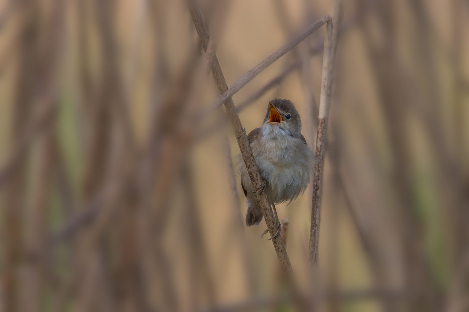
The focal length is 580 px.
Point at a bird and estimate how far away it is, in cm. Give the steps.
Position in the image: (277, 159)
Edges: (265, 232), (288, 100)
Apparent size = √((288 − 265)² + (232 − 100)²) = 134 px
Physical size ≈ 10.9 cm
Depth = focal length × physical size ÷ apparent size = 580 × 10.9 ÷ 134 = 47.2 cm
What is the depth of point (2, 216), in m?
0.421
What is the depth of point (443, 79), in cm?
46.8
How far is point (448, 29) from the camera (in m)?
0.467
